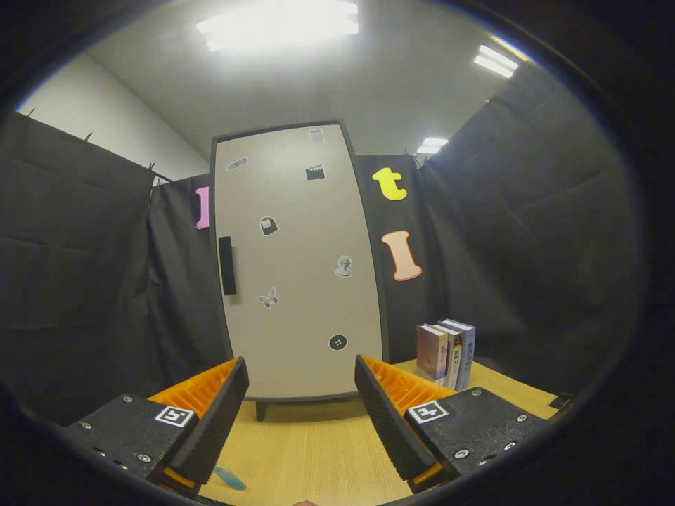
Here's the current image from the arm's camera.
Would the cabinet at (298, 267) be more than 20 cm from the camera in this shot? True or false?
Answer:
true
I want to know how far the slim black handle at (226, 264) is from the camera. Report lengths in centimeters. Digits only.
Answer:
44.6
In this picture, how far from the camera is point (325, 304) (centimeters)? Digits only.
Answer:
45.7
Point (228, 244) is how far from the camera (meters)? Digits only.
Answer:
0.452
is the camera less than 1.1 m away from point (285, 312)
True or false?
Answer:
true
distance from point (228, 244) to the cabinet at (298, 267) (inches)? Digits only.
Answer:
6.4
